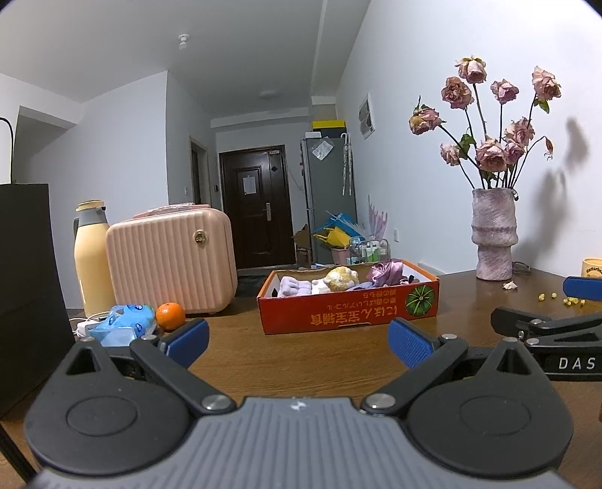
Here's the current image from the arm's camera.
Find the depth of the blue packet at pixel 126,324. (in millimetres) 413 mm or so.
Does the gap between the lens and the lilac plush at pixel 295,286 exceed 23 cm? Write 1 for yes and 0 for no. 1
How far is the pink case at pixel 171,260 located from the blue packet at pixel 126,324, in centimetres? They're about 19.5 cm apart.
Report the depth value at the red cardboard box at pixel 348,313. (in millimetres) Close to 478 mm.
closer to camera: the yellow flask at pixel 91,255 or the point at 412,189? The yellow flask at pixel 91,255 is closest.
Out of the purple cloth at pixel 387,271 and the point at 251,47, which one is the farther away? The farther one is the point at 251,47.
